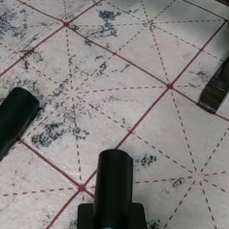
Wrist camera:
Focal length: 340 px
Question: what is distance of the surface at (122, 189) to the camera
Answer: 16.8 cm.

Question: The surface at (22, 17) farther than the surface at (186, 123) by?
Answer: 4.9 cm.

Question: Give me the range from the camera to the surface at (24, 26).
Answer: 27.5 cm.

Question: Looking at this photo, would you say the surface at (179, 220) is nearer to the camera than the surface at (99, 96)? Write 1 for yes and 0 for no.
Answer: 1

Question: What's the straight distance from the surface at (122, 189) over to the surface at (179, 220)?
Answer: 4.7 cm.

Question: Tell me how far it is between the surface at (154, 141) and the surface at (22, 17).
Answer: 15.5 cm.

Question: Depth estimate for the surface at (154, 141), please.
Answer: 22.2 cm.

